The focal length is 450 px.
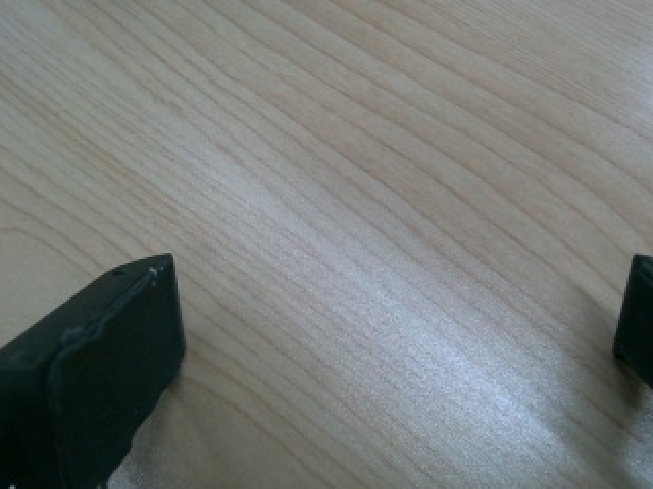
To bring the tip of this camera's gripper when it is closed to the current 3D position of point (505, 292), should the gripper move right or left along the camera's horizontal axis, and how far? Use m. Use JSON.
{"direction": "right", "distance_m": 0.024}

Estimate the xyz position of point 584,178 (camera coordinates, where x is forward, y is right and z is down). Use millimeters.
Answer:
(112, 68, -17)

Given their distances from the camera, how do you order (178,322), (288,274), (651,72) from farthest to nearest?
(651,72) → (288,274) → (178,322)

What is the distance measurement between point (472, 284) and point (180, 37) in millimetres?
119

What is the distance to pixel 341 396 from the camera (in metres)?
0.093

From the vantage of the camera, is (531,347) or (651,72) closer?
(531,347)

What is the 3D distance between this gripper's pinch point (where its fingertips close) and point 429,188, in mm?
23

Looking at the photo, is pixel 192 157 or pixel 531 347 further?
pixel 192 157

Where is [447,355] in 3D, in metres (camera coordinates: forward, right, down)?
(0.094, 0.026, 0.024)

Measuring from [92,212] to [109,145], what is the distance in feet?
0.071

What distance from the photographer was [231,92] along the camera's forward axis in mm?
133

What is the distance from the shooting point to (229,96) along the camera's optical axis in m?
0.133

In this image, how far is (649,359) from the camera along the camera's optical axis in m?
0.072

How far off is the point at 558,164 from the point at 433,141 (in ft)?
0.110

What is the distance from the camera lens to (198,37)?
0.475ft

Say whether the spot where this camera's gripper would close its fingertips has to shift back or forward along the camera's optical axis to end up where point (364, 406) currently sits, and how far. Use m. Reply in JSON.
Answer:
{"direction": "back", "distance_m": 0.020}

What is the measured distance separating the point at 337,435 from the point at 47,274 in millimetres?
78

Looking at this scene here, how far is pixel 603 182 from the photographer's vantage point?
0.363 ft

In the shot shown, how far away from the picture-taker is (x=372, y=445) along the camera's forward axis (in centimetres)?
8.8

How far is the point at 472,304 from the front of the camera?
0.099 meters

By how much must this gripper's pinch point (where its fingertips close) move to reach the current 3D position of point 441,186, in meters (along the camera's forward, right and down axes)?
(0.002, 0.013, -0.021)

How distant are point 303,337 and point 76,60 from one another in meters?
0.116

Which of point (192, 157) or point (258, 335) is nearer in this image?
point (258, 335)

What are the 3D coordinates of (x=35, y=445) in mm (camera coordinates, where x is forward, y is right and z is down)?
(55, -34, 24)

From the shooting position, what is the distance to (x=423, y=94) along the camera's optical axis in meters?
0.128

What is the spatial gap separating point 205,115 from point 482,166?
0.079m

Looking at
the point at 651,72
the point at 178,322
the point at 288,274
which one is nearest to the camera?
the point at 178,322
